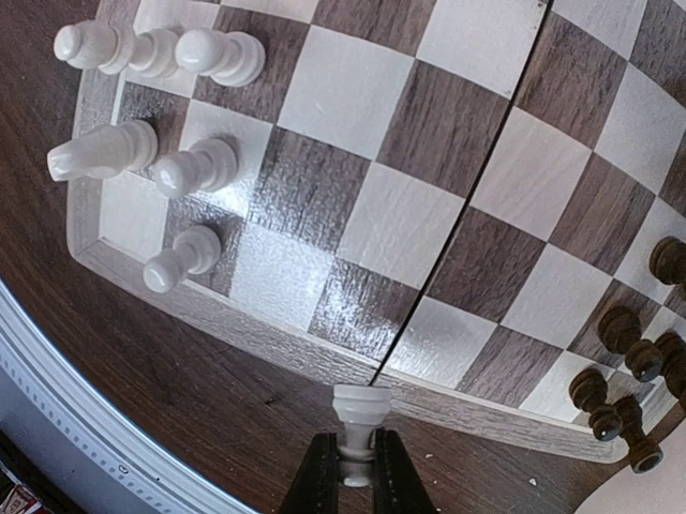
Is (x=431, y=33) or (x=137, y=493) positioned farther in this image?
(x=137, y=493)

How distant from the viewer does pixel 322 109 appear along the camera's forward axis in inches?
3.71

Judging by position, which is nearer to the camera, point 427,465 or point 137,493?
point 427,465

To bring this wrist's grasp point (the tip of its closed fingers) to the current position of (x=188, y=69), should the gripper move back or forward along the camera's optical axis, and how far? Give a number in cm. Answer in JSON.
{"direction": "back", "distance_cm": 2.1}

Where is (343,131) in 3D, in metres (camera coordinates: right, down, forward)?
(-0.001, -0.034, 0.095)

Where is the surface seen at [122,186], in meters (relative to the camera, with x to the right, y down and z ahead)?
(-0.082, -0.024, 0.113)

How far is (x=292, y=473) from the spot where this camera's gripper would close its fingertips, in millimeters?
139

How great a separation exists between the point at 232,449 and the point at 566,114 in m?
0.238

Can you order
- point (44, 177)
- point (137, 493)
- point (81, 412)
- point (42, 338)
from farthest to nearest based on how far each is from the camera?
point (137, 493)
point (81, 412)
point (42, 338)
point (44, 177)

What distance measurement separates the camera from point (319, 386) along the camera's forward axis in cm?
16.4

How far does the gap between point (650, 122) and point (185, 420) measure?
0.871 ft

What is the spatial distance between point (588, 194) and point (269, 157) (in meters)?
0.095

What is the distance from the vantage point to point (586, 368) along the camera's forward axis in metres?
0.111

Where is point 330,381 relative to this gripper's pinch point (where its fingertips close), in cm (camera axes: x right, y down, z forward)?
(-0.8, -0.8, 3.6)

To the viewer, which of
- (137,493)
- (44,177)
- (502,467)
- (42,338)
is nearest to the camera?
(44,177)

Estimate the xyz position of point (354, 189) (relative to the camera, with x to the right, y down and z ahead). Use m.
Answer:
(0.002, -0.018, 0.101)

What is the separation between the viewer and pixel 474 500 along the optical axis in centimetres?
18.6

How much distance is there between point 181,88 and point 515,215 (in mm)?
107

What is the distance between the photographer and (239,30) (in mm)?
89

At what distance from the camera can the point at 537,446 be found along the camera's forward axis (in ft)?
0.421

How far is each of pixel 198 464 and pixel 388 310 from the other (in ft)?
0.667

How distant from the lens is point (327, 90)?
0.302 ft

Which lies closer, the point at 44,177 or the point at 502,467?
the point at 44,177

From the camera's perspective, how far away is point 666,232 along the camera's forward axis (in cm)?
8.8

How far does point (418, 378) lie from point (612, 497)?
19.4cm

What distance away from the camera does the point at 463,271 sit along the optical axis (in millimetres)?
105

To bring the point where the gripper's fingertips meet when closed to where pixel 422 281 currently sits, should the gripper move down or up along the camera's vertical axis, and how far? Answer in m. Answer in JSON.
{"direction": "up", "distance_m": 0.046}
